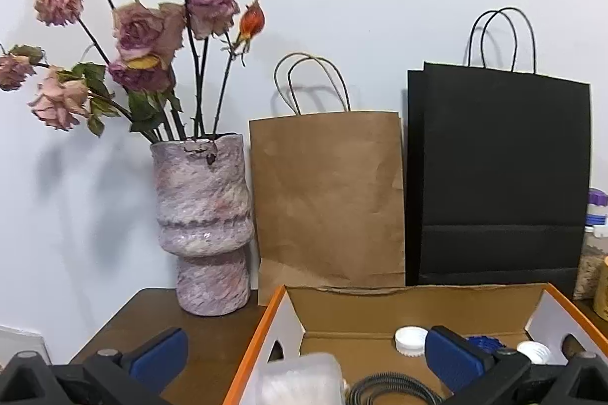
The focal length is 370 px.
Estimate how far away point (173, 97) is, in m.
0.379
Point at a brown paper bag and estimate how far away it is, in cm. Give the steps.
Pixel: (327, 175)
Edges: (252, 179), (402, 173)
Apparent size = sqrt((402 - 252)^2 + (179 - 173)^2) = 150 px
Actual size ≈ 20.3 cm
Distance from the camera = focal length * actual size / apparent size = 370 * 20.3 / 150 = 50.1 cm
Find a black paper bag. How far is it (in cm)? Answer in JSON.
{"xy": [499, 146], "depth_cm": 40.6}
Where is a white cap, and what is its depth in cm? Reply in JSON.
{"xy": [410, 337], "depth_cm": 39.8}
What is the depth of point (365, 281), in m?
0.493
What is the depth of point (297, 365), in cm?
27.0
